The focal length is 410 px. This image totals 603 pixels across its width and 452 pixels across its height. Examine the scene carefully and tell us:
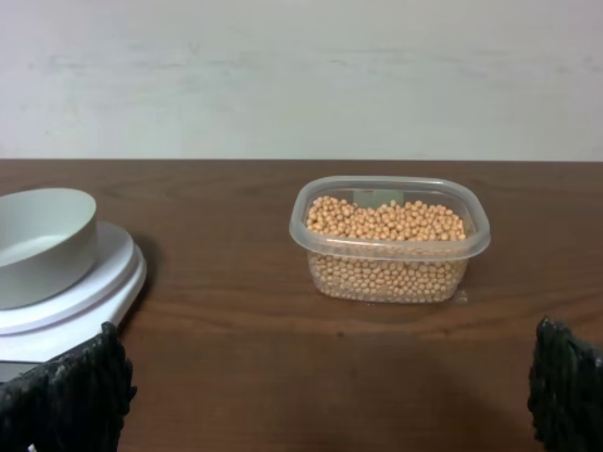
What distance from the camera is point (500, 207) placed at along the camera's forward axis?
0.475 metres

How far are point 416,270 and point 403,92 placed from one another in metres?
0.337

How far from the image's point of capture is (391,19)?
51.7 centimetres

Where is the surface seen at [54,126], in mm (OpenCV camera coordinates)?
(-368, -149, 624)

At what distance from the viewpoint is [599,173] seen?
54.0 centimetres

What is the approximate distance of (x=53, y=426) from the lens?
0.243ft

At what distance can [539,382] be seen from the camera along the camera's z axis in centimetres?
8.4

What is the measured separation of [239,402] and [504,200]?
39.5cm

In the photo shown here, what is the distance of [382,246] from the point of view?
0.982ft

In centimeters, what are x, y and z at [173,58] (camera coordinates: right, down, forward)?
(-17.2, -22.8, 56.0)

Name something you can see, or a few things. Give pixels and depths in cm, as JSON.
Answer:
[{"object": "plain pale wall", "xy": [327, 75], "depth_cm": 55.9}]

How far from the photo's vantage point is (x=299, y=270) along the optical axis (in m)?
0.388

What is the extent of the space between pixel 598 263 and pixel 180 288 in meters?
0.397

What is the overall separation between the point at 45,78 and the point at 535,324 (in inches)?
26.58

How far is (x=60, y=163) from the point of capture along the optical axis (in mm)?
647

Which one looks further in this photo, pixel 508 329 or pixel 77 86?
pixel 77 86

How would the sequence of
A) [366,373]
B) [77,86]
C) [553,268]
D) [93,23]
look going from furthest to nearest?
[77,86]
[93,23]
[553,268]
[366,373]
